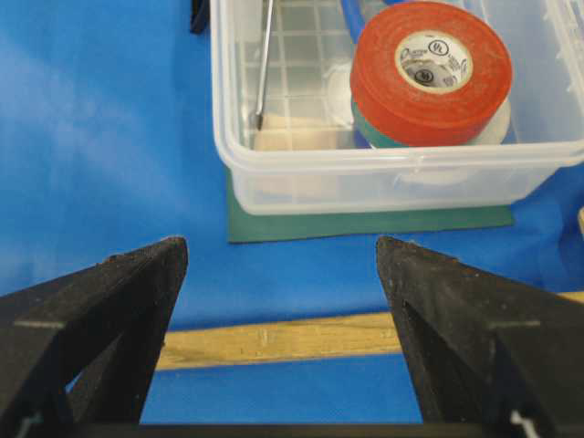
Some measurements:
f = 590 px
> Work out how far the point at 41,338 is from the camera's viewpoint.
8.5 cm.
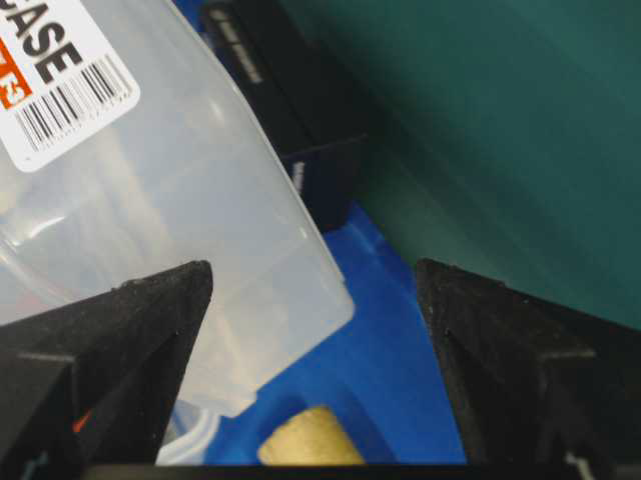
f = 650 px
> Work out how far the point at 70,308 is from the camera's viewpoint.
11.1 cm.
